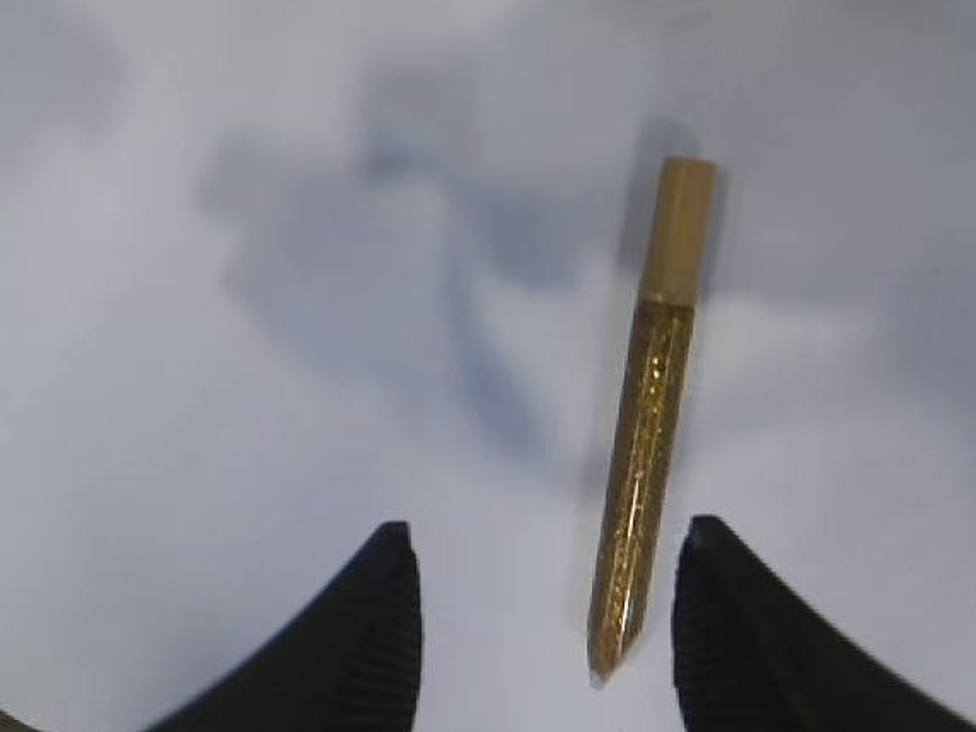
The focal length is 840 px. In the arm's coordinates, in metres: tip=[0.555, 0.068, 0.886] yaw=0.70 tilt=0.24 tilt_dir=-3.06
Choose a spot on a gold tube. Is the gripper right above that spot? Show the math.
Gold tube: at (657, 338)
Spot straight below the gripper: (607, 365)
Offset right in the picture: about 0.013 m
Offset up in the picture: about 0.010 m
Picture right, in the arm's axes = (cos(yaw), sin(yaw)) = (cos(0.70), sin(0.70)) = (0.765, 0.644)
Picture up, in the arm's axes = (-sin(yaw), cos(yaw)) = (-0.644, 0.765)
Move = offset right * picture right + offset up * picture up = 0.013 * (0.765, 0.644) + 0.010 * (-0.644, 0.765) = (0.004, 0.016) m
Goal = tip + move = (0.555, 0.068) + (0.004, 0.016) = (0.559, 0.084) m
Length of the move = sqrt(0.004^2 + 0.016^2) = 0.016 m
Lined up (within 0.02 m)? 0.016 < 0.02, so yes
